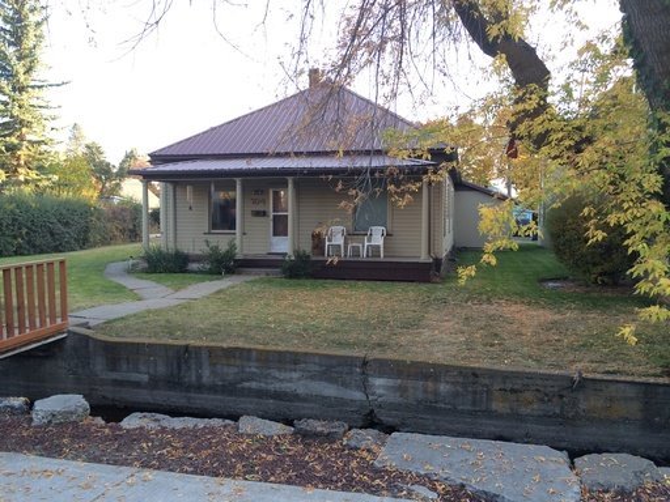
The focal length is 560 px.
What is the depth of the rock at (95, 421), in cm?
547.7
